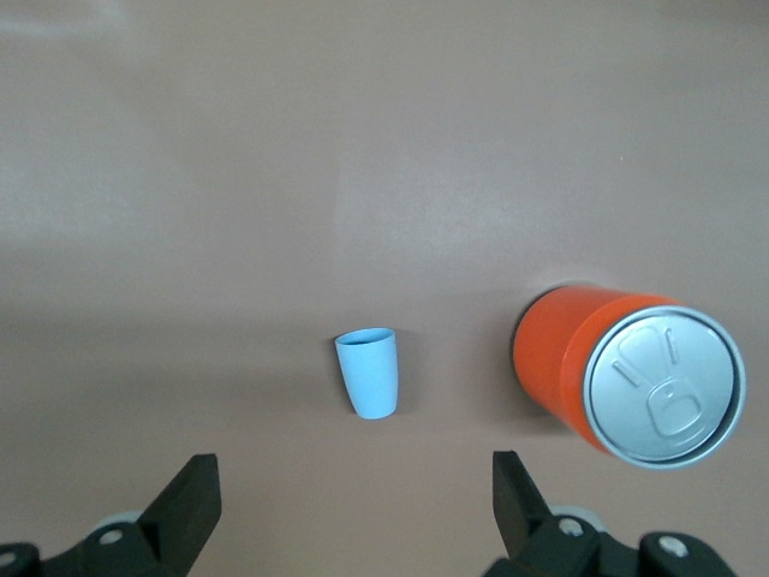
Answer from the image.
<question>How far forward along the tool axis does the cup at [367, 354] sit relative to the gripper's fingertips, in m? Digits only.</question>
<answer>0.411</answer>
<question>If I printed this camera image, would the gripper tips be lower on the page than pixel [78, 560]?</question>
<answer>No.</answer>
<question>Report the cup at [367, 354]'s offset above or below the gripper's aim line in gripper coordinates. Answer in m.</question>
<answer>down 0.067</answer>
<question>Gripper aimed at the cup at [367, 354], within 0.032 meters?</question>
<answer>No.</answer>
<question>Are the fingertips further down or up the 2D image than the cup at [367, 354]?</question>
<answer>Down.</answer>
